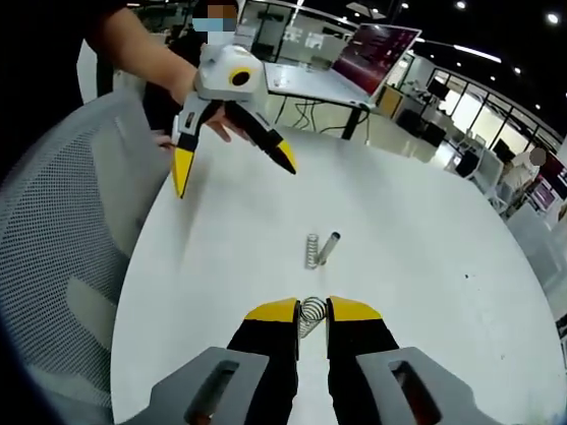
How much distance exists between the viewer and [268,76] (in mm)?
452

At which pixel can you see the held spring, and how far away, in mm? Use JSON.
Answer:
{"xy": [315, 314], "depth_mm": 117}

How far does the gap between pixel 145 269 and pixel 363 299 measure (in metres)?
0.281

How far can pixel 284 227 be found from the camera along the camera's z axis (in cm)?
31.9

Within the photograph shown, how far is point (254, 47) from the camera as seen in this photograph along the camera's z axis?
4401mm

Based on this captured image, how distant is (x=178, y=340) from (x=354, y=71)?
2.292 ft

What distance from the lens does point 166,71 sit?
22.4 centimetres

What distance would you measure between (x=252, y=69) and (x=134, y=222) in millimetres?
256

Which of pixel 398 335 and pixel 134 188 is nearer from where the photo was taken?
pixel 398 335

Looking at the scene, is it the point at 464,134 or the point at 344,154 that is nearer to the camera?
the point at 344,154

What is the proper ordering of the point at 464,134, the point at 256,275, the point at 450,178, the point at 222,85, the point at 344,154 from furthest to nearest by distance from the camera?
the point at 464,134, the point at 450,178, the point at 344,154, the point at 256,275, the point at 222,85

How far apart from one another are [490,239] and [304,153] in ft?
2.141

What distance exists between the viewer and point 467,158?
3194 millimetres

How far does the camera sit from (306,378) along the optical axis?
173mm

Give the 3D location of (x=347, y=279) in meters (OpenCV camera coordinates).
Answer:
(0.086, 0.092, 0.275)

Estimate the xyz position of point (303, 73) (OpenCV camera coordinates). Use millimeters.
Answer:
(51, -413, 546)

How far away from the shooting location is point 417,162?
0.694 m

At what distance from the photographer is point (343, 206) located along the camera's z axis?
1.263 feet
